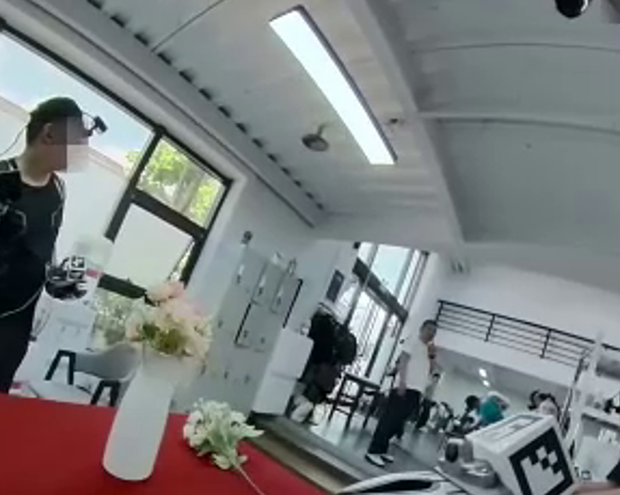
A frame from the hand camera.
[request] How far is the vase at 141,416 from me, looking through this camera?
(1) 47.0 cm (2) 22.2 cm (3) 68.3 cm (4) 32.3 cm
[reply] 1
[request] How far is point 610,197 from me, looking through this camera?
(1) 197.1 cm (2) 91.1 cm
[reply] 1
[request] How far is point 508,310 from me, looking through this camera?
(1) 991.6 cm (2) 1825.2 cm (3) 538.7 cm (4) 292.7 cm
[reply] 3
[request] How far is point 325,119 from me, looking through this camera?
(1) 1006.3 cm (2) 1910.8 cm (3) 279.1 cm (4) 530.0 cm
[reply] 3
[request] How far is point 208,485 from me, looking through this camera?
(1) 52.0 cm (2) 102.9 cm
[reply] 1
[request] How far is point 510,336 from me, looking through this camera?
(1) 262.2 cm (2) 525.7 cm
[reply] 2
